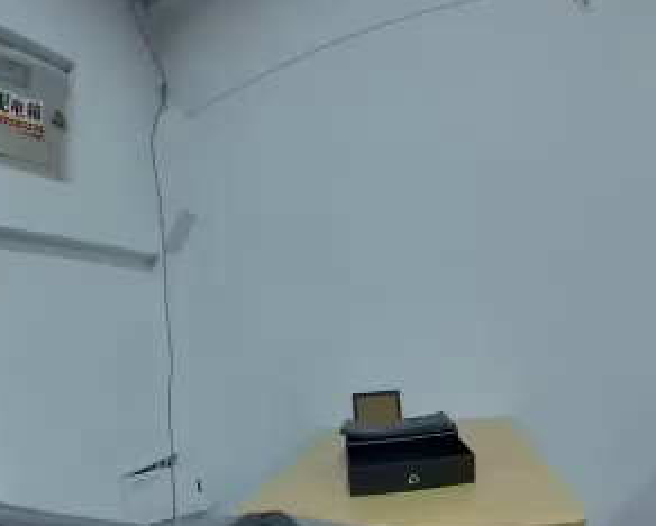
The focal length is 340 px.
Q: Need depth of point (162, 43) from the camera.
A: Approx. 1.62 meters.
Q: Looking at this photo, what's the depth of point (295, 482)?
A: Approx. 0.62 meters.
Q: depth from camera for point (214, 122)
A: Approx. 1.42 meters.
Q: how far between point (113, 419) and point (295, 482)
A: Approx. 0.69 meters.
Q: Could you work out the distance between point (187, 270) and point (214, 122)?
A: Approx. 0.65 meters.
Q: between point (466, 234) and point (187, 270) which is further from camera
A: Point (187, 270).
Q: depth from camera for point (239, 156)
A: Approx. 1.34 meters.
